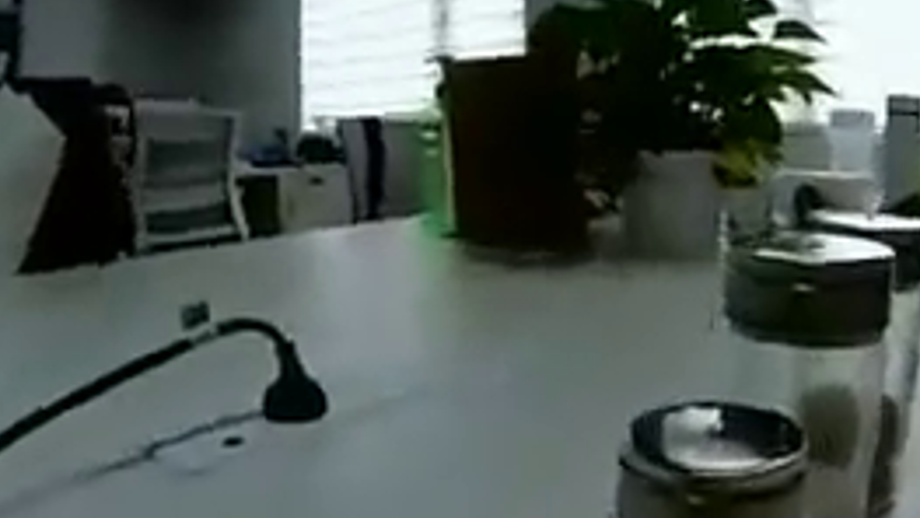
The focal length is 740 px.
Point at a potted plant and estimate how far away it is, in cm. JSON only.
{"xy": [687, 68], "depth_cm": 89.8}
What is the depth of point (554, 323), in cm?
59.9
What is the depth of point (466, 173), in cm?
104.8
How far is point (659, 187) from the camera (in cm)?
90.6
